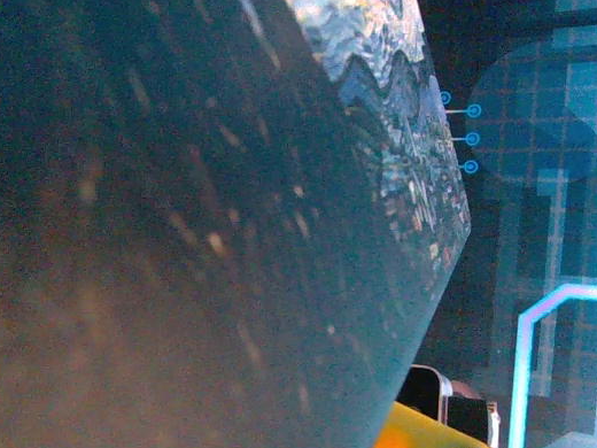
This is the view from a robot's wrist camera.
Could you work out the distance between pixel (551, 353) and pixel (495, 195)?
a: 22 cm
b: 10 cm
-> a: 22 cm
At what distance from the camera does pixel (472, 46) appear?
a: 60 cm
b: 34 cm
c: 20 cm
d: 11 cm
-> a: 60 cm
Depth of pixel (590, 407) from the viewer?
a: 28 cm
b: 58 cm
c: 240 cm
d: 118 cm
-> b: 58 cm
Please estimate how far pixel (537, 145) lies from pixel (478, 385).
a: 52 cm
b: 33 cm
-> b: 33 cm
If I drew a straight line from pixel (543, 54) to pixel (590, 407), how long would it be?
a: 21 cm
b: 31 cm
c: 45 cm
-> c: 45 cm
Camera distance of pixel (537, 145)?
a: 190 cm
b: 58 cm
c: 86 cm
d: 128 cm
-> b: 58 cm
